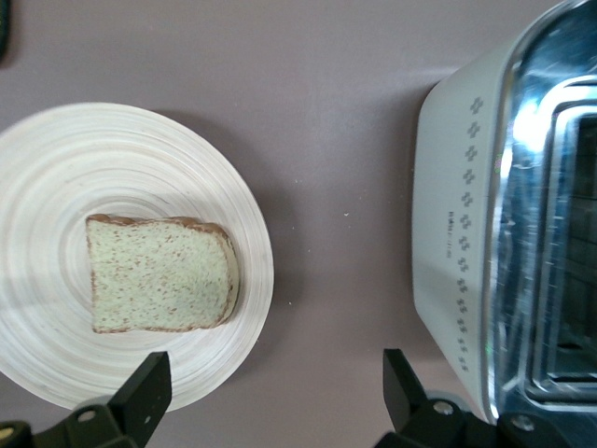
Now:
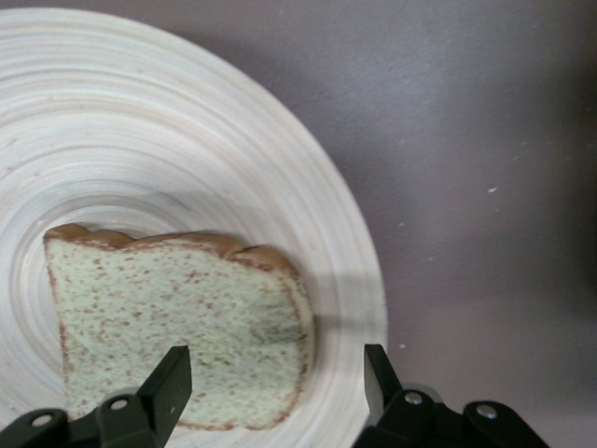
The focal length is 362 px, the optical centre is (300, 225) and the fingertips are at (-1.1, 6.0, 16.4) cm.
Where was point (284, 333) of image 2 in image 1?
[219, 268]
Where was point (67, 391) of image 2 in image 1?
[94, 313]
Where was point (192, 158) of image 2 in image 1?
[170, 175]
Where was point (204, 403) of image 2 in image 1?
[176, 314]
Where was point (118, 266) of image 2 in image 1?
[128, 234]
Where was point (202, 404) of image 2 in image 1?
[174, 315]
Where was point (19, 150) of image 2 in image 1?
[72, 171]
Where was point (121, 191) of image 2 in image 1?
[129, 194]
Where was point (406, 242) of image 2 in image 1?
[295, 239]
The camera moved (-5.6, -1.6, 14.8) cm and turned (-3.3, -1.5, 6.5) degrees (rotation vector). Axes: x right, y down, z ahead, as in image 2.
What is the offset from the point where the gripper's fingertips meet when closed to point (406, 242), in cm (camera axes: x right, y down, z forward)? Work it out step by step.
In image 1: (295, 239)
Lens distortion: small
Without the rotation = (295, 239) rotated by (3.3, 1.5, -6.5) degrees = (305, 218)
Parallax in x = 305 - 406 = -101 px
Pixels from centre = 305 - 300 = 5 px
Depth = (focal length * move right - pixels from centre * move ahead) / parallax = (362 * (-5.6) - 5 * 14.8) / (-101) = (-2027.2 - 74) / (-101) = -2101.2 / (-101) = 20.8 cm
Right of the camera = (x - centre x) * depth / focal length = (406 - 300) * 20.8 / 362 = 6.1 cm
Down from the camera = (y - centre y) * depth / focal length = (242 - 225) * 20.8 / 362 = 1.0 cm
From the fingertips = (right, down, depth) - fingertips = (6.1, 1.0, 20.8) - (-1.1, 6.0, 16.4) = (7.2, -5.0, 4.4) cm
Between the fingers? no
